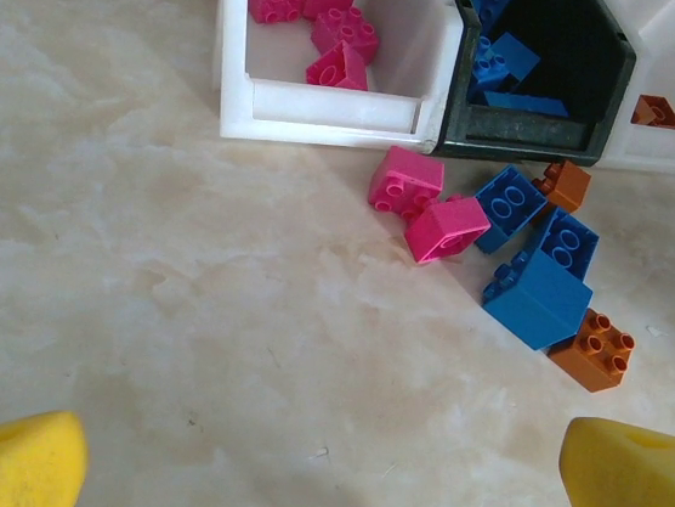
the orange lego at (563, 182) L/R of the gripper: right
the orange lego at (563, 182) depth along approach from the gripper tips: 21.0 centimeters
gripper lateral delta to the orange-brown lego at (596, 358): right 14.4 centimeters
fingertips → the blue brick at (510, 200): 22.8 centimeters
fingertips to the orange-brown lego at (596, 358) along approach axis: 13.4 centimeters
